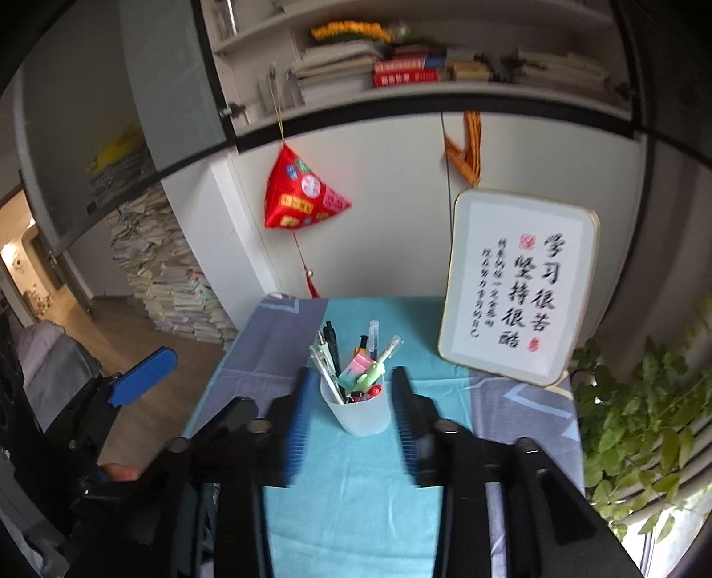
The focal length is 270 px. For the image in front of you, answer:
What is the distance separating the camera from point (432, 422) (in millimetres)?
83

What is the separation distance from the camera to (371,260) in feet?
2.356

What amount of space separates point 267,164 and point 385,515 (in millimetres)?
722

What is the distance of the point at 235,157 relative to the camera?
1.952 feet

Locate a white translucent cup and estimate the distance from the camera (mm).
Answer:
[358,411], 277 mm

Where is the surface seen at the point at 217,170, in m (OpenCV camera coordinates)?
(-0.349, -0.341, 0.578)

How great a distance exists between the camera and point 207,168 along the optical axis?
0.561 meters

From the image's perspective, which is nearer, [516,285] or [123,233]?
[516,285]

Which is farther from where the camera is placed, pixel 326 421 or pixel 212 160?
pixel 212 160

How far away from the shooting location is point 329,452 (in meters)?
0.315

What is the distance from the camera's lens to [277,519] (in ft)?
0.818

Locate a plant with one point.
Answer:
(645, 423)

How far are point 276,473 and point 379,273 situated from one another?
0.691 metres

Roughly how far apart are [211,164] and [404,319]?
0.589 m

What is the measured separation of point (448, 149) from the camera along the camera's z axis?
475 mm

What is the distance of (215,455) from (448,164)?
0.604 meters

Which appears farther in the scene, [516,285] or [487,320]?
[487,320]

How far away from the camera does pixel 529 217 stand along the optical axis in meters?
0.271

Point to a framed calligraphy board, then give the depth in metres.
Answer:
(516, 289), 0.302 metres

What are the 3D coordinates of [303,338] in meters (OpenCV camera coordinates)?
(-0.090, 0.062, 0.482)
